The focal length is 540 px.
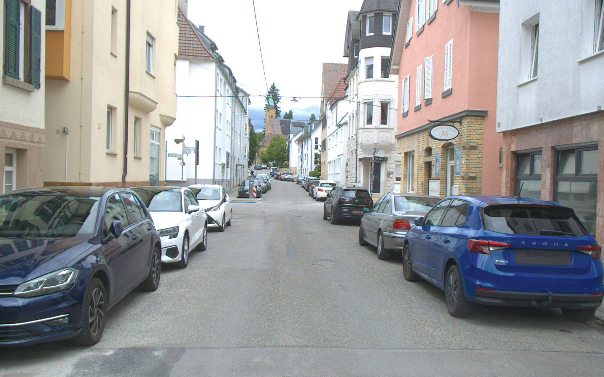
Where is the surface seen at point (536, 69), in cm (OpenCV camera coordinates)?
(571, -278, 1321)

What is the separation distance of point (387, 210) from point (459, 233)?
5235mm

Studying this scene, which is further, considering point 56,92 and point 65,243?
point 56,92

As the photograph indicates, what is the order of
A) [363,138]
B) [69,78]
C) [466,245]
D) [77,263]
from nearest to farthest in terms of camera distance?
[77,263]
[466,245]
[69,78]
[363,138]

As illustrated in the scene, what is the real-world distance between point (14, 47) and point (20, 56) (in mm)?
190

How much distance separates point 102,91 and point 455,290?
13.0m

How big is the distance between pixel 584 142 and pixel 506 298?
20.2 ft

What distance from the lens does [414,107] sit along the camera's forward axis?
24634mm

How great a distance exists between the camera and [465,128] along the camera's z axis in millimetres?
17895

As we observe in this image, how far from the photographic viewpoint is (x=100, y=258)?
537 centimetres

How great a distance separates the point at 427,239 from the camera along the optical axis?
838 cm

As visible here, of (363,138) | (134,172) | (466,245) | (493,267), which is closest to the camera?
(493,267)

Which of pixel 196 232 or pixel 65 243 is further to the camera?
pixel 196 232

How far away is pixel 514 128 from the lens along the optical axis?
13.7m

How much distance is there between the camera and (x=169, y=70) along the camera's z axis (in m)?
24.1

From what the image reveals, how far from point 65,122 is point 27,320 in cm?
1231

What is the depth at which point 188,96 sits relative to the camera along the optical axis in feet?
133

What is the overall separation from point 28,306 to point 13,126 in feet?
25.5

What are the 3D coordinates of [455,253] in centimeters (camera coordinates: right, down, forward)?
(194, 79, 688)

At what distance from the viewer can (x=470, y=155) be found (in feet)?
57.5

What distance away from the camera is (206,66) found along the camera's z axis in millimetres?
40990

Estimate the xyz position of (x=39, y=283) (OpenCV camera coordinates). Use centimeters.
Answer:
(-227, 79, 472)

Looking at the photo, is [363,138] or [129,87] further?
[363,138]
